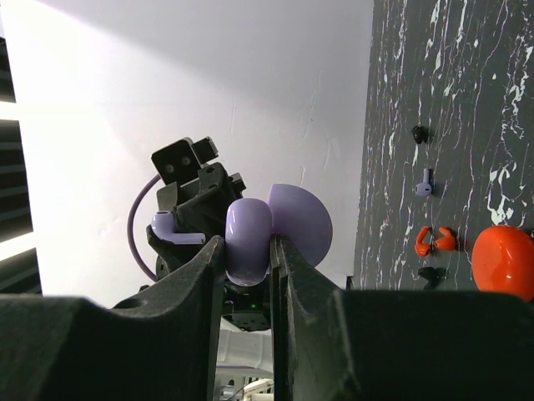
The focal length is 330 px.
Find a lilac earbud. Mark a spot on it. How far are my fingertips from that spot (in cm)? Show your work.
Where the fingertips would meet: pixel (249, 240), depth ≈ 14.9 cm
Lilac earbud: pixel (163, 227), depth ≈ 18.8 cm
Ahead = object depth - fingertip depth = 18.8 - 14.9 = 3.9 cm
Right of the fingertips ≈ -5.1 cm
Down from the fingertips ≈ -0.3 cm
Total distance = sqrt(ahead^2 + right^2 + down^2) = sqrt(3.9^2 + (-5.1)^2 + (-0.3)^2) = 6.4 cm
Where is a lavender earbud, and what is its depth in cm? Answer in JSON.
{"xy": [423, 188], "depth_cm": 34.9}
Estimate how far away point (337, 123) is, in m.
0.797
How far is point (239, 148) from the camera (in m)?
0.840
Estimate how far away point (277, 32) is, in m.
0.769
